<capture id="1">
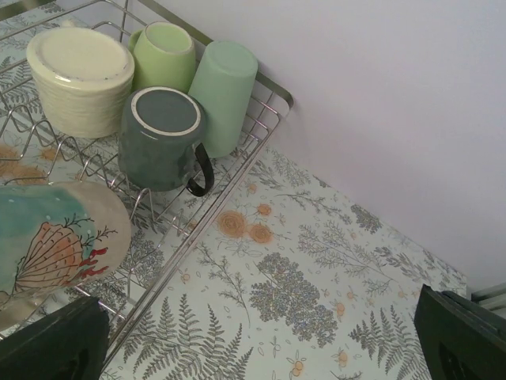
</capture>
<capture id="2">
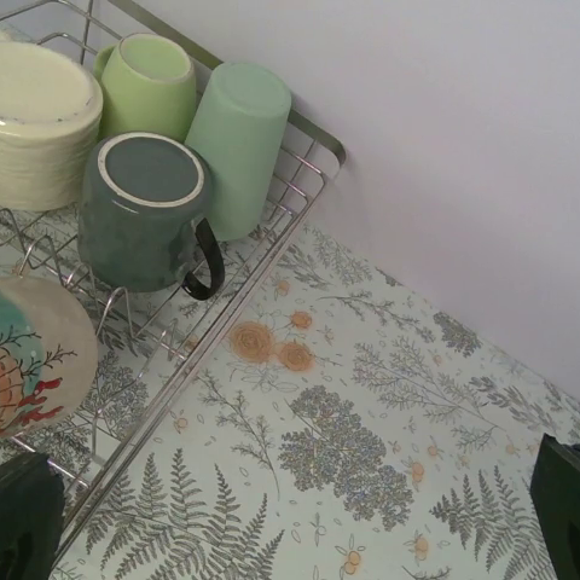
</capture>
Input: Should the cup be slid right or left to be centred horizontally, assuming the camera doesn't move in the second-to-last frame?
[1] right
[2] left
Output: [1]
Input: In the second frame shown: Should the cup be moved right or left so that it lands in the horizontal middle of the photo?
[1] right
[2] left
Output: [1]
